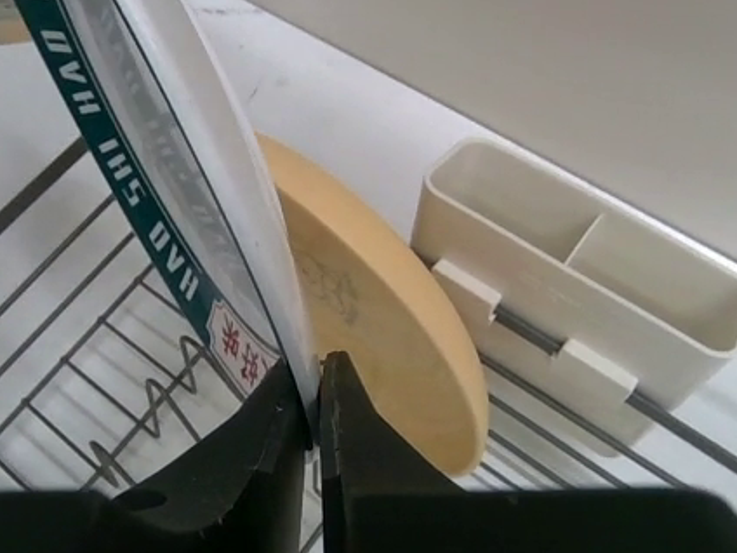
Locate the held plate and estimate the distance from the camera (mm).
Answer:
(172, 84), 105 mm

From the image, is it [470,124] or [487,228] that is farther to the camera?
[470,124]

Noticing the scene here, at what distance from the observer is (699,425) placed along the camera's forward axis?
37.1cm

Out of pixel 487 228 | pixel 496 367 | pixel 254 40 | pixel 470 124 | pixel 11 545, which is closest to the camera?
pixel 11 545

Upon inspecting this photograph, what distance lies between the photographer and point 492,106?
441 millimetres

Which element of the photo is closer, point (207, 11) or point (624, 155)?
point (624, 155)

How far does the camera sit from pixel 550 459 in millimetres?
366

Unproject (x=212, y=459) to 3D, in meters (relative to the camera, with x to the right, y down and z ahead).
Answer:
(-0.020, 0.024, 0.088)

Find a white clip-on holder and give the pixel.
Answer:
(581,265)

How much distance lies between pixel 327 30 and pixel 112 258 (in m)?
0.22

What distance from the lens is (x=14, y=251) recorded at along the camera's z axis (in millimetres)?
435

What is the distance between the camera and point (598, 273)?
28.3 centimetres

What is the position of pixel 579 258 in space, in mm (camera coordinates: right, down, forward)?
(85, -7, 282)

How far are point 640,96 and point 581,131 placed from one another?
0.173 feet

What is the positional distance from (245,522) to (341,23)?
1.485ft

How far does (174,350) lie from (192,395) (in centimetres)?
3.1

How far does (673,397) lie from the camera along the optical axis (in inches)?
10.22

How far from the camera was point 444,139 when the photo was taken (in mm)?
459

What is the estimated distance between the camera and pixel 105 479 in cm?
37.1
